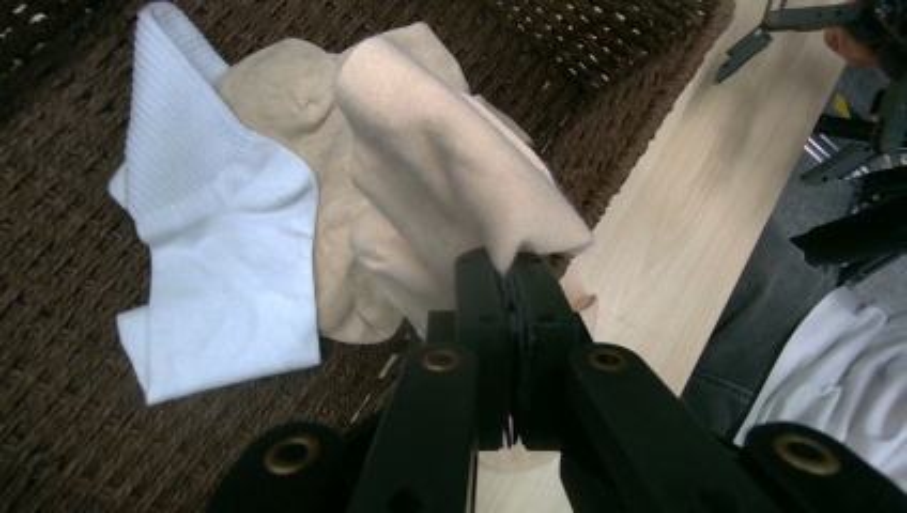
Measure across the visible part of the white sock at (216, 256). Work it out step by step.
True size ≈ 17.8 cm
Edge pixels: (206, 41), (223, 382)
Apparent size = √((223 − 206)² + (382 − 41)²) = 341 px
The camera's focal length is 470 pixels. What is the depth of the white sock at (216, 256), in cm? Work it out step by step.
Depth = focal length × true size ÷ apparent size = 470 × 17.8 ÷ 341 = 24.5 cm
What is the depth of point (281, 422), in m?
0.247
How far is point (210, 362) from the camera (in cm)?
23.0
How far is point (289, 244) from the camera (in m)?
0.245
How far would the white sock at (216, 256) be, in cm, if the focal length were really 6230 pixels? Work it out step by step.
Depth = focal length × true size ÷ apparent size = 6230 × 17.8 ÷ 341 = 325.2 cm
